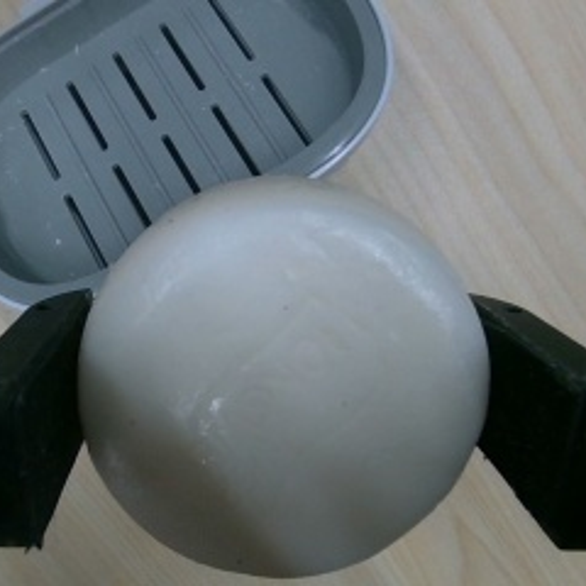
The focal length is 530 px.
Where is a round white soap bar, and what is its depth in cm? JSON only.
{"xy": [286, 360], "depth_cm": 7.6}
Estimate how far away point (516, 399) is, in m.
0.080
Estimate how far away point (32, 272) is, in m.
0.163
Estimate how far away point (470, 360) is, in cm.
7.9
